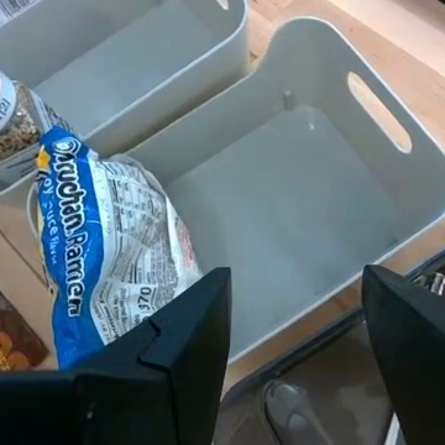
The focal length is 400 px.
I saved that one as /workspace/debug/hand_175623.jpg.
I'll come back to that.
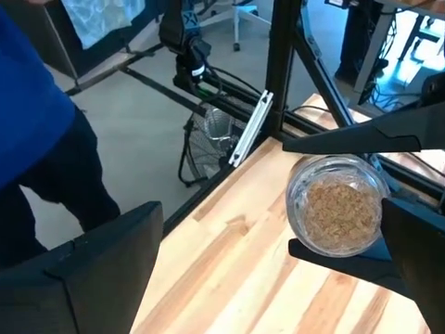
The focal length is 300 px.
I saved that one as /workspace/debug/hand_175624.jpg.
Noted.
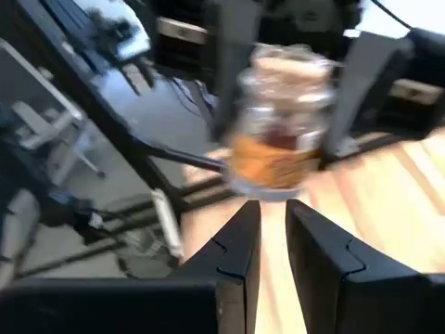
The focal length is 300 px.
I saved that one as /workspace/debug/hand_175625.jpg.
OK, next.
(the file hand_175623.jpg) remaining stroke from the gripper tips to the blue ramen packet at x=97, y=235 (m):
0.058
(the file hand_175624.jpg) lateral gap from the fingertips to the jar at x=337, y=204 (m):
right: 0.021
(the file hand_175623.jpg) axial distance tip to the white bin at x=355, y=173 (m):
0.178
